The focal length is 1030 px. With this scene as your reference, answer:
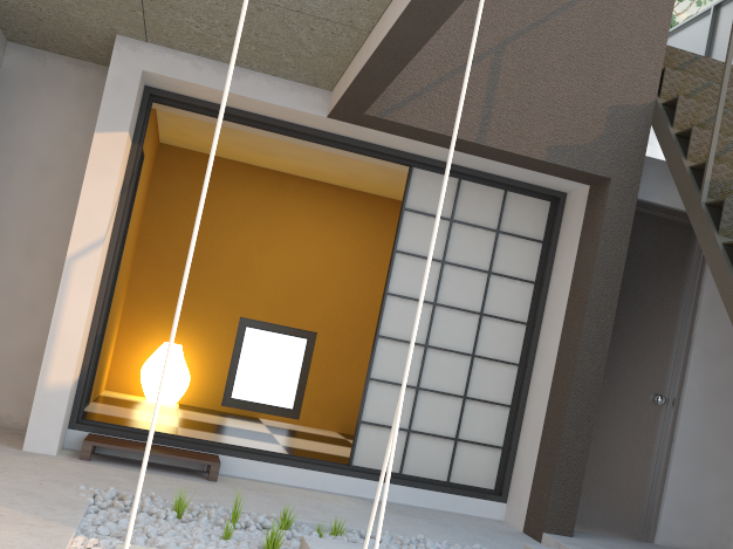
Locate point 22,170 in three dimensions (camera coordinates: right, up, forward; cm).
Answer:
(-198, 60, 622)

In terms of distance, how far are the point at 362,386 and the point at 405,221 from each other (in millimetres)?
2944

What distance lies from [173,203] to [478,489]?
12.6ft

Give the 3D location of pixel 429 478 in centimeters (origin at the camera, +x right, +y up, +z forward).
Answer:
(38, -123, 620)

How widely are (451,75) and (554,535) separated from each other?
2529 mm

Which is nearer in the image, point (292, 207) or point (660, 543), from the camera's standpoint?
point (660, 543)

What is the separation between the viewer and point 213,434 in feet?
21.7

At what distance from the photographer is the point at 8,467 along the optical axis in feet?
15.7

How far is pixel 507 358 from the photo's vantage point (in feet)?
20.7

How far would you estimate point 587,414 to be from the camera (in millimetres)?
5572

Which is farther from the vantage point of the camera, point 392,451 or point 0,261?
point 0,261

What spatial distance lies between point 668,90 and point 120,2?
2.95 m

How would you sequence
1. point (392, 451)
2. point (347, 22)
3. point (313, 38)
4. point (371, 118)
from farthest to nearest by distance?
point (371, 118), point (313, 38), point (347, 22), point (392, 451)

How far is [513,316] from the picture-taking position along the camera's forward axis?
633 centimetres

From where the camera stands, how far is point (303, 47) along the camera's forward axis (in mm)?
4998

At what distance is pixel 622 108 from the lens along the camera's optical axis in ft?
18.7

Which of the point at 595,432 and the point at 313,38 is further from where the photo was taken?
the point at 595,432

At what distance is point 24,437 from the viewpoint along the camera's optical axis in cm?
586

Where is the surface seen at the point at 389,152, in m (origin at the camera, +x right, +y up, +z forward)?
(0.14, 0.72, 6.13)

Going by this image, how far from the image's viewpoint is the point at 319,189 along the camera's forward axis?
8884 millimetres

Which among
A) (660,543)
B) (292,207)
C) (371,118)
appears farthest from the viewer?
(292,207)

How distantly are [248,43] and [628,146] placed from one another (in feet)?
6.99

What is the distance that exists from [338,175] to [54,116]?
8.74 feet
